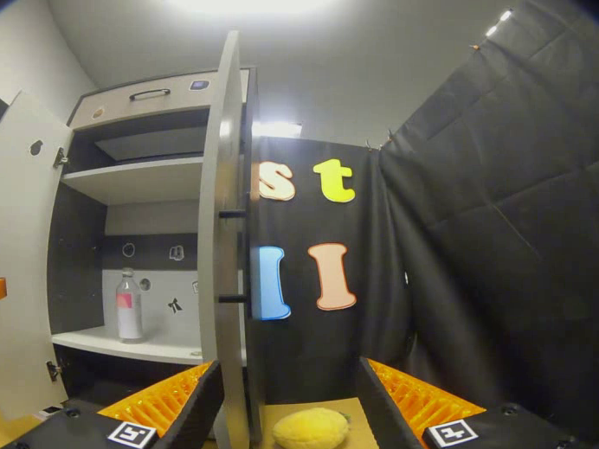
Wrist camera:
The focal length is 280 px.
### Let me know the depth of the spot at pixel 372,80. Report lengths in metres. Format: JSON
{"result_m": 1.763}

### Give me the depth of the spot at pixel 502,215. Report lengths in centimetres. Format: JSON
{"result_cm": 60.3}

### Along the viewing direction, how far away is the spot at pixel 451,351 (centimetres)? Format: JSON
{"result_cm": 72.5}

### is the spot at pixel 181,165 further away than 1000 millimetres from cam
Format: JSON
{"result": false}

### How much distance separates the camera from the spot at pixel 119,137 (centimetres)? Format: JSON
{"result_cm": 64.2}

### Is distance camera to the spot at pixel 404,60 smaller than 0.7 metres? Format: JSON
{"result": false}

